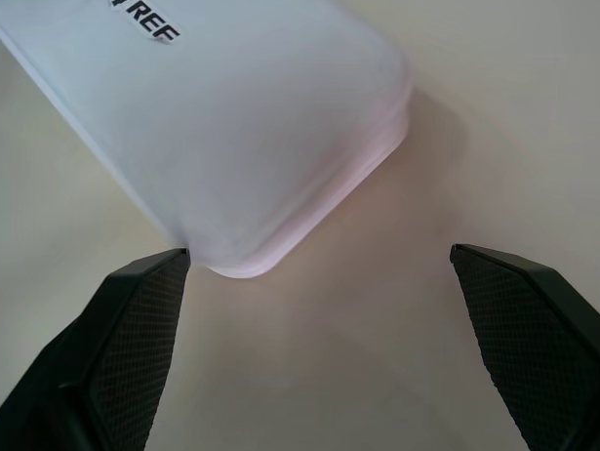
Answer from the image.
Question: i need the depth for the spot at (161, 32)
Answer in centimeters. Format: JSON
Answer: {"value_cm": 12.6}

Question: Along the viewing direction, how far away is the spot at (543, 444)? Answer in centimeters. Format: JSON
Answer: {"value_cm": 6.7}

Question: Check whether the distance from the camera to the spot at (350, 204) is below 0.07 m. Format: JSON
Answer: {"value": false}

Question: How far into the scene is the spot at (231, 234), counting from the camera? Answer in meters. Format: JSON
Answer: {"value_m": 0.096}

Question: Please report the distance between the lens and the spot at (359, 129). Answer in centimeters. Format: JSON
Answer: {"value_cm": 10.4}

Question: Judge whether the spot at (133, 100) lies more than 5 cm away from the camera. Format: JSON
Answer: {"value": true}

